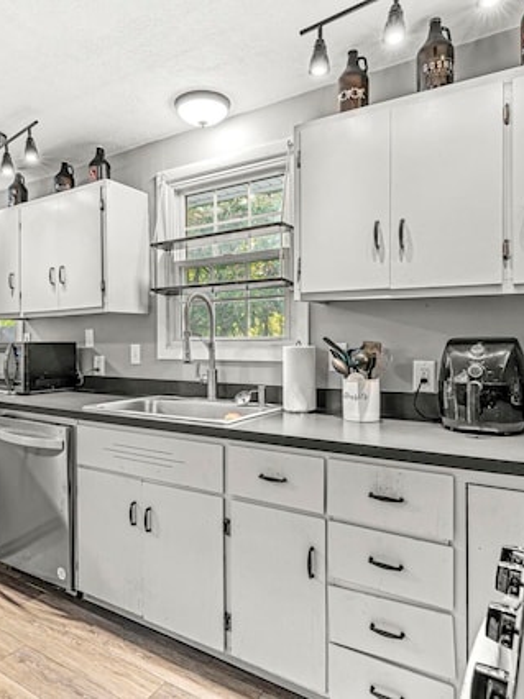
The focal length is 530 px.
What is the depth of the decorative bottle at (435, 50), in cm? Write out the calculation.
Endpoints: (435, 17), (435, 87)
Physical size ≈ 25.8 cm
Size in the image = 87 − 17 = 70 px
Distance from the camera = focal length × physical size / size in the image = 530 × 25.8 / 70 = 195.3 cm
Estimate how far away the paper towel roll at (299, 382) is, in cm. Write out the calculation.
Endpoints: (299, 344), (299, 413)
Physical size ≈ 30.0 cm
Size in the image = 413 − 344 = 69 px
Distance from the camera = focal length × physical size / size in the image = 530 × 30.0 / 69 = 230.4 cm
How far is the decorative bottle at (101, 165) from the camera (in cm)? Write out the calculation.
Endpoints: (99, 146), (99, 180)
Physical size ≈ 19.9 cm
Size in the image = 180 − 146 = 34 px
Distance from the camera = focal length × physical size / size in the image = 530 × 19.9 / 34 = 310.2 cm
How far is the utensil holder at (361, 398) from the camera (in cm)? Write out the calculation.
Endpoints: (361, 374), (361, 422)
Physical size ≈ 18.7 cm
Size in the image = 422 − 374 = 48 px
Distance from the camera = focal length × physical size / size in the image = 530 × 18.7 / 48 = 206.5 cm
